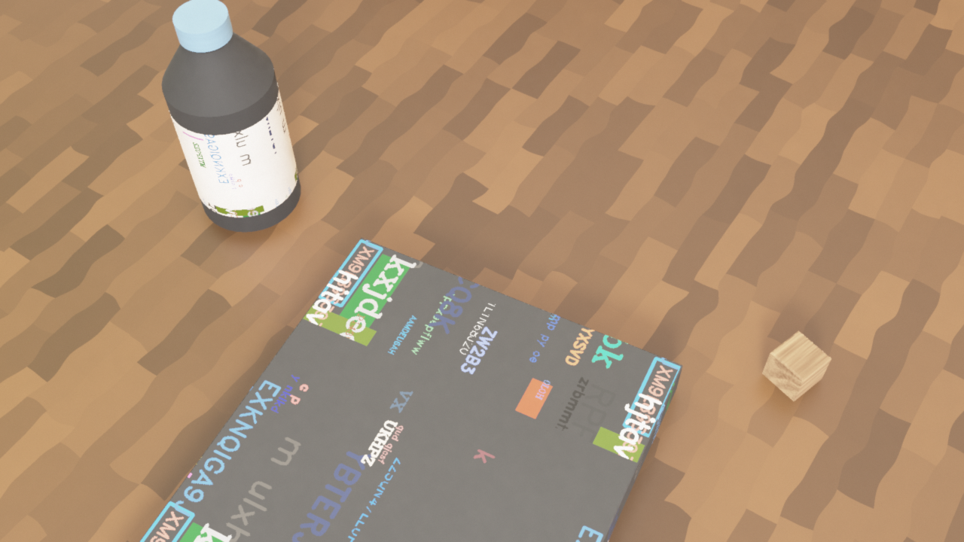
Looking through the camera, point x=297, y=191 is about 27 inches away.
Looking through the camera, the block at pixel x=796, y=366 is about 23 inches away.
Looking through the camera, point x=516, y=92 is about 29 inches away.
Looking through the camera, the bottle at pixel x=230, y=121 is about 23 inches away.
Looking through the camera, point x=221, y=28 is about 22 inches away.
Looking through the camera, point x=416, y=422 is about 22 inches away.
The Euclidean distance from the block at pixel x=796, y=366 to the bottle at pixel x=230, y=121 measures 14 inches.
